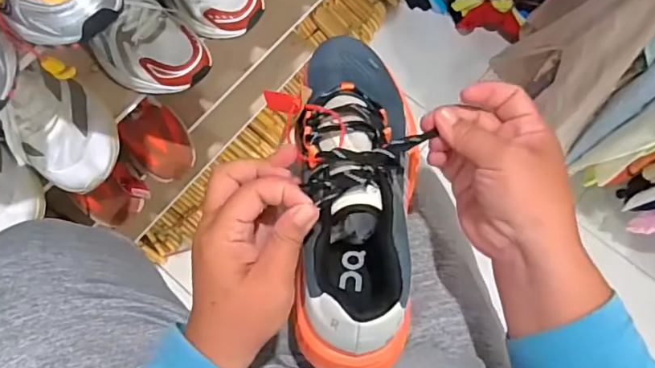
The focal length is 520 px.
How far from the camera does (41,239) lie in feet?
1.582

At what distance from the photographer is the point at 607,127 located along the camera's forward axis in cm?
103.1

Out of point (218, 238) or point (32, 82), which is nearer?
point (218, 238)

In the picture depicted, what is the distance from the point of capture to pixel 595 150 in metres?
1.078

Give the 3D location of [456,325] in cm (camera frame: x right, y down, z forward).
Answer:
(10.3, 11.5, 43.7)

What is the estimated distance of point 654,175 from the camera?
1.153 m

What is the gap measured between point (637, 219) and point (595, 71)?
512mm

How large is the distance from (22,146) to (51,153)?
0.107ft

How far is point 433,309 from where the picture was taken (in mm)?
434

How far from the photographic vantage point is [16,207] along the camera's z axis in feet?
1.815

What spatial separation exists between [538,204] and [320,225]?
13.8 centimetres

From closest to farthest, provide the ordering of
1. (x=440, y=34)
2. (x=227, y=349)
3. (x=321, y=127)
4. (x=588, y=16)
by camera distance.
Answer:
(x=227, y=349) → (x=321, y=127) → (x=588, y=16) → (x=440, y=34)

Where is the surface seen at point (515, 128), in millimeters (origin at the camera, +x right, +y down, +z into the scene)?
(129, -39, 369)

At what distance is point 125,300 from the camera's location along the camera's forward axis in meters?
0.470

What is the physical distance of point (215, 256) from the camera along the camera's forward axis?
319mm

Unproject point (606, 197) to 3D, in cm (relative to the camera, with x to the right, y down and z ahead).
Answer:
(73.0, 3.3, 143.4)

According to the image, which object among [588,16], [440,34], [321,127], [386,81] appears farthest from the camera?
[440,34]

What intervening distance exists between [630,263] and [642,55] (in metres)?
0.739

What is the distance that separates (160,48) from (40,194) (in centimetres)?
22.6

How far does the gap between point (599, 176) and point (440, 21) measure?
26.54 inches

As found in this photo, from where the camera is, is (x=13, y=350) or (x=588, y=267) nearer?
(x=588, y=267)

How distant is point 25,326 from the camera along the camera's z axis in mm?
426

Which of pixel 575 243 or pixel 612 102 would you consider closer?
pixel 575 243
